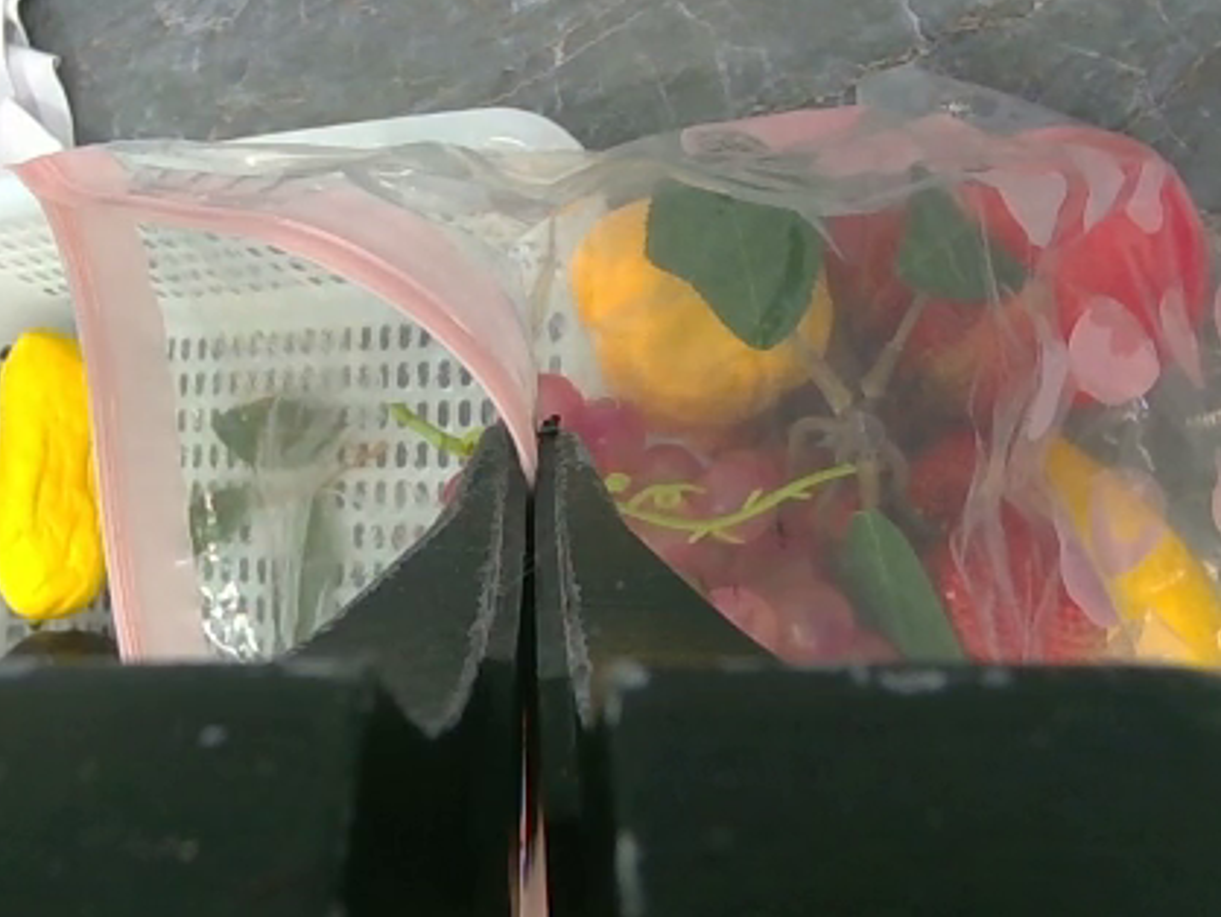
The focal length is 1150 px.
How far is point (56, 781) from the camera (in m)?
0.03
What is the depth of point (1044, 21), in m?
0.38
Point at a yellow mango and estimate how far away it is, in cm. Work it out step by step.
Pixel: (39, 497)
Opposite edges: (26, 335), (52, 617)
Apparent size = √((52 - 26)² + (617 - 335)²) = 283 px
True size ≈ 11.9 cm
Distance = focal length × true size / apparent size = 1150 × 11.9 / 283 = 48.4 cm
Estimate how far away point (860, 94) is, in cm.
40.3
